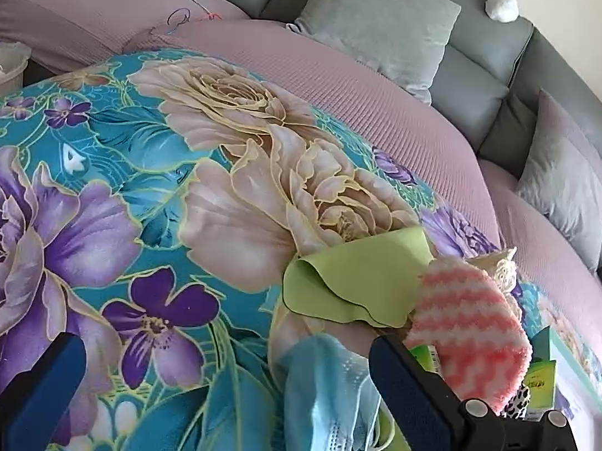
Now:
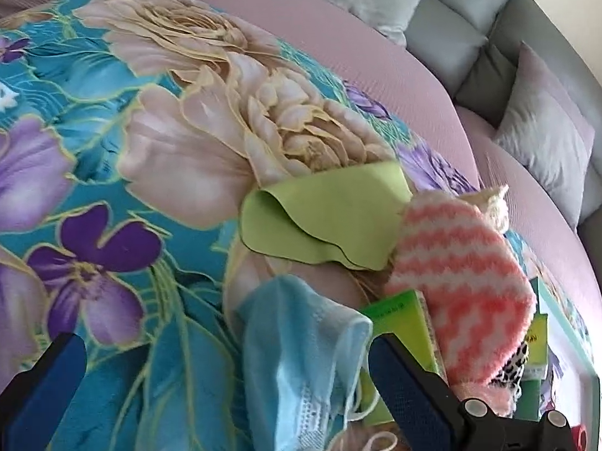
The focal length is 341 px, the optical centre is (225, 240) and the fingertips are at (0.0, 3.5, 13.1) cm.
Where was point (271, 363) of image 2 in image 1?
[307, 404]
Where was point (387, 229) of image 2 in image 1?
[408, 291]
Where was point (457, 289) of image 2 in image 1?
[464, 343]
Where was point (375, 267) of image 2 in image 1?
[396, 325]
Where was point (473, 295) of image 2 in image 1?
[477, 348]
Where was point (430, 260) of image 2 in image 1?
[443, 319]
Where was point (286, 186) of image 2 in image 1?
[322, 255]
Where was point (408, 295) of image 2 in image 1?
[422, 349]
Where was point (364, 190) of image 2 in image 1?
[388, 256]
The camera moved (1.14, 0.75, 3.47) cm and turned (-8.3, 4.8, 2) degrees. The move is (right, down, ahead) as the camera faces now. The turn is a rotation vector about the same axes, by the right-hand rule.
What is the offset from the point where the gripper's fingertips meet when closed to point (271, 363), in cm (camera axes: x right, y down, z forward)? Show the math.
In image 1: (307, 404)
Lens distortion: too large to triangulate
Estimated depth ≈ 12.5 cm
Right of the camera ≈ 1.8 cm
Down from the camera ≈ 4.8 cm
From the fingertips = (right, down, depth) - fingertips = (1.8, 4.8, 12.5) - (0.0, 3.5, 13.1) = (1.8, 1.3, -0.6) cm
Between the fingers? maybe
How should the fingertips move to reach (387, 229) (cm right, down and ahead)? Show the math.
In image 1: (408, 291)
Lens distortion: too large to triangulate
Estimated depth ≈ 23.1 cm
Right of the camera ≈ 12.0 cm
Down from the camera ≈ -0.8 cm
From the fingertips = (right, down, depth) - fingertips = (12.0, -0.8, 23.1) - (0.0, 3.5, 13.1) = (12.0, -4.3, 10.0) cm
Between the fingers? no
